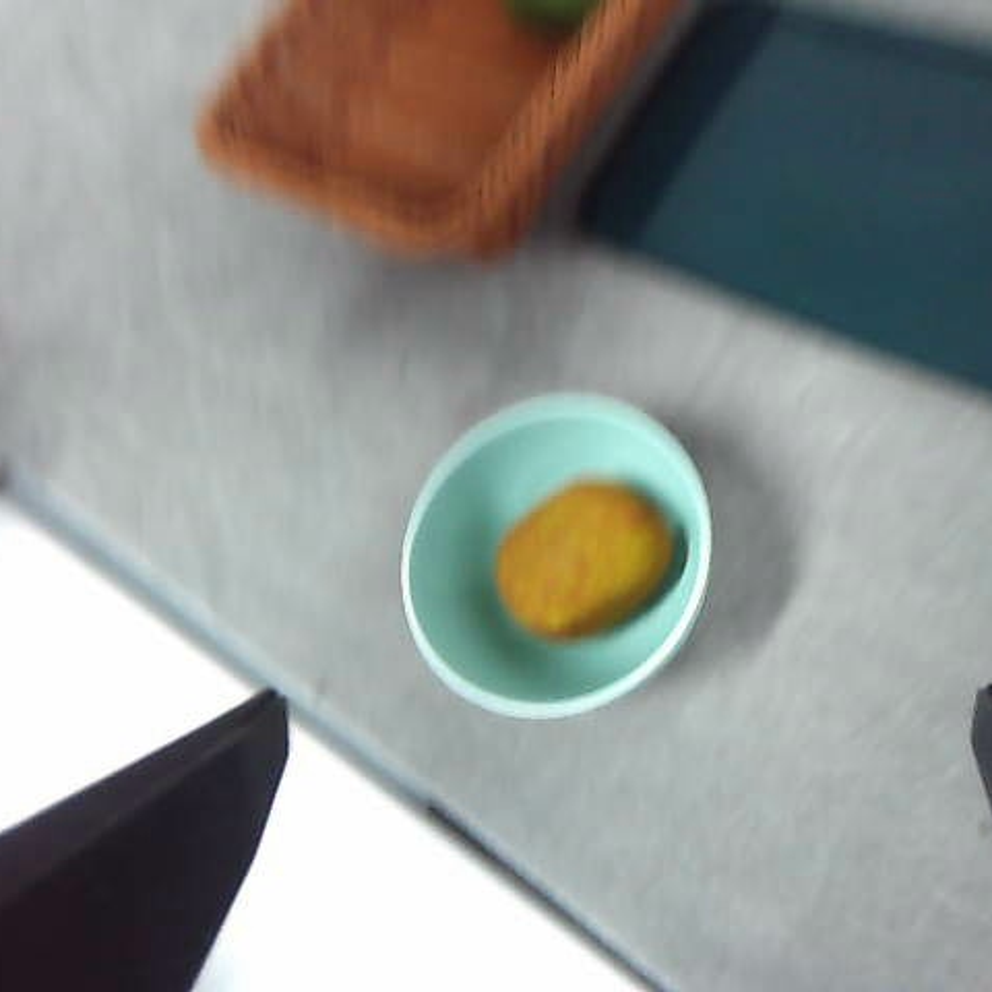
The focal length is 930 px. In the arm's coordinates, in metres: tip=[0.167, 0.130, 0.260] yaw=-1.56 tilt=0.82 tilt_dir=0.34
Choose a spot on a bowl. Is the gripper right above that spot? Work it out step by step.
Bowl: pixel (468, 621)
Where the gripper would land: (850, 825)
Gap right in the image ≈ -0.140 m
Gap up in the image ≈ 0.076 m
Image right, in the arm's axes = (cos(yaw), sin(yaw)) = (cos(-1.56), sin(-1.56)) = (0.011, -1.000)
Image up, in the arm's axes = (-sin(yaw), cos(yaw)) = (1.000, 0.011)
Move = gap right * image right + gap up * image up = -0.140 * (0.011, -1.000) + 0.076 * (1.000, 0.011) = (0.074, 0.141) m
Target = tip + move = (0.167, 0.130) + (0.074, 0.141) = (0.241, 0.271) m
Distance to move = sqrt(0.074^2 + 0.141^2) = 0.159 m
Lined up (within 0.02 m)? 0.159 >= 0.02, so no
